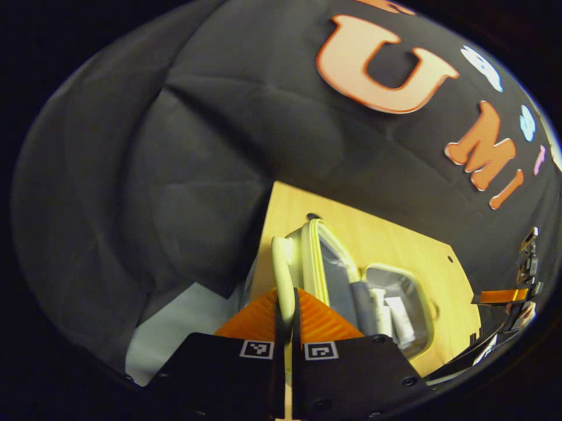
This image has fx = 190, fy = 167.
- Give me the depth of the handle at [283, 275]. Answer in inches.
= 5.1
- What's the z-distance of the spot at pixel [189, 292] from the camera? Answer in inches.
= 33.9
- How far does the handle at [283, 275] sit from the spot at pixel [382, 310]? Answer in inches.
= 14.9
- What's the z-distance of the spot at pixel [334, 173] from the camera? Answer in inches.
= 22.9
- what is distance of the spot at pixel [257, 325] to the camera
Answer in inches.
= 3.2
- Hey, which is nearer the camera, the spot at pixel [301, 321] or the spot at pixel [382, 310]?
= spot at pixel [301, 321]
